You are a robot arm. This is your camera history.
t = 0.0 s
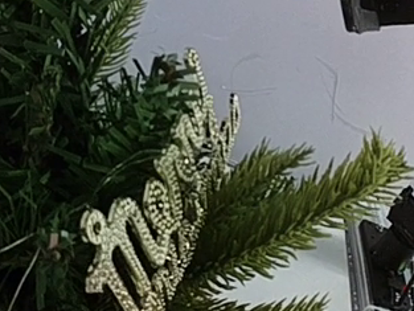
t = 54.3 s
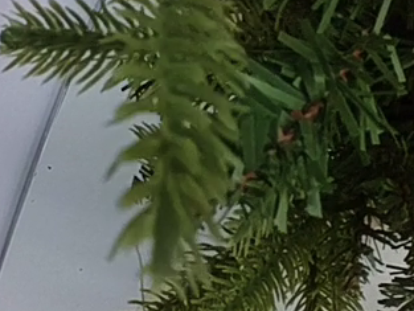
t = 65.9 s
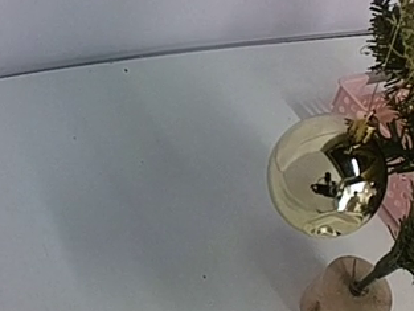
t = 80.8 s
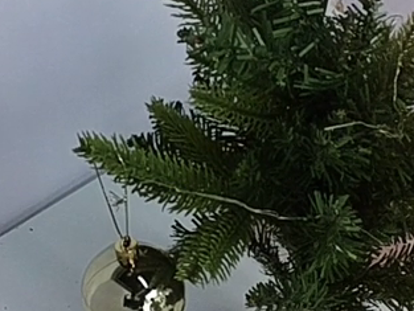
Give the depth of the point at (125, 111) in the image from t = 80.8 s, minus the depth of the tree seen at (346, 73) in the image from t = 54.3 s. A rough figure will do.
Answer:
645 millimetres.
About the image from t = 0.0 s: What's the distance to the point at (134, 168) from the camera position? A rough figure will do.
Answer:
Around 112 millimetres.
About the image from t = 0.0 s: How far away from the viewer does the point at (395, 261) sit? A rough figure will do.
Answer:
Around 654 millimetres.
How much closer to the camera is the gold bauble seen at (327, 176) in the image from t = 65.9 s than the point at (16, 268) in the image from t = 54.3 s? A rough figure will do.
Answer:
324 millimetres.
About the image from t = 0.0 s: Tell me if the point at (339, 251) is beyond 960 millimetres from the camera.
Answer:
No.
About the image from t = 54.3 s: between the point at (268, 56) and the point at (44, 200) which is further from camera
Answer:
The point at (44, 200).
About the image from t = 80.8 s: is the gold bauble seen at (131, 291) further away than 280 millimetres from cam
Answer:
No.
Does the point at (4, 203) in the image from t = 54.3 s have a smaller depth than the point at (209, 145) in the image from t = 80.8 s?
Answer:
No.
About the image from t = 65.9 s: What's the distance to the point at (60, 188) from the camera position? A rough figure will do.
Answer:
Around 429 millimetres.
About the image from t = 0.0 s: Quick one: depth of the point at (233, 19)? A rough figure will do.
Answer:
Around 721 millimetres.
